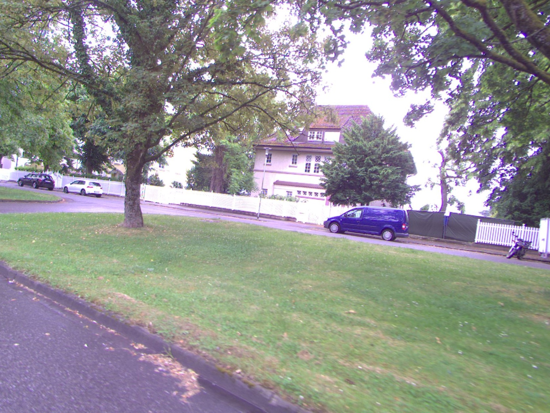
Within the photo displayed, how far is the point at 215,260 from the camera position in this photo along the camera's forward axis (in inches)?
314

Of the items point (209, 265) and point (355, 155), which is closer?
point (209, 265)

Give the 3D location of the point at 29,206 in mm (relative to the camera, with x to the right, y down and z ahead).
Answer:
(-11794, -9, 15701)

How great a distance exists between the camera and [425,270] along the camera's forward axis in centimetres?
847

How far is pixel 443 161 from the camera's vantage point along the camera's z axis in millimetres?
40146

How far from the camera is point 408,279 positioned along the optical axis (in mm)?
7366

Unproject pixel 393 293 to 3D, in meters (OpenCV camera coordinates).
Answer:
(2.11, 1.49, 6.12)

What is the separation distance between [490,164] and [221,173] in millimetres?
20980

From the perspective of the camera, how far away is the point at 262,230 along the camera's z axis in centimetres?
1418

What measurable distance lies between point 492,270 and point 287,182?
85.3 feet

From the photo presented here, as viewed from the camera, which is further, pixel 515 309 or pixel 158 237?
pixel 158 237

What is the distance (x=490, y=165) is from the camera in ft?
78.9

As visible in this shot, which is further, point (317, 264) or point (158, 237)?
point (158, 237)

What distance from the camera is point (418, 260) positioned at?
1030 centimetres

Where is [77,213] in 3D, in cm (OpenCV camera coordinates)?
(-802, 29, 1340)

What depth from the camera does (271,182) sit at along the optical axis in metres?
35.9

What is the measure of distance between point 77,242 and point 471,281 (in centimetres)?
932

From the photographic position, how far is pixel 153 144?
384 inches

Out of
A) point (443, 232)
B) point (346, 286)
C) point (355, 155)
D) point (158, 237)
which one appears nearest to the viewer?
point (346, 286)

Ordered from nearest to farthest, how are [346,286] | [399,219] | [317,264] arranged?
[346,286], [317,264], [399,219]

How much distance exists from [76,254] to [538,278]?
11.4 metres

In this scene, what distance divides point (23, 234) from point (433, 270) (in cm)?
1045

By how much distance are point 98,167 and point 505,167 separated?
42469 millimetres
